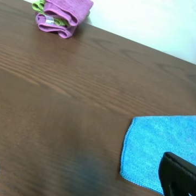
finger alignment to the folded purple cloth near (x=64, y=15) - left by 0.030 m, up by 0.063 m
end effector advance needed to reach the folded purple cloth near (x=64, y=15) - 0.385 m
